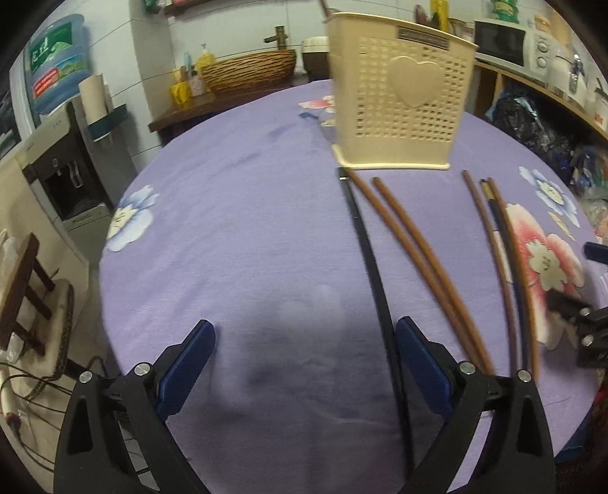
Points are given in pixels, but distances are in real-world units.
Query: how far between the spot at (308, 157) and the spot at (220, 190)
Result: About 0.100 metres.
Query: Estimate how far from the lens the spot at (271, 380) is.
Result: The camera is 0.102 metres from the spot at (271, 380).
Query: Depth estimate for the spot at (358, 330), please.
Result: Roughly 0.116 metres from the viewpoint.
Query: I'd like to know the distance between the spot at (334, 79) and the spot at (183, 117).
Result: Looks like 0.717 metres.
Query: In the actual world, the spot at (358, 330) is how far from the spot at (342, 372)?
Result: About 0.025 metres apart.
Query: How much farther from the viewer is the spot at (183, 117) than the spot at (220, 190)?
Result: 0.425 metres farther.
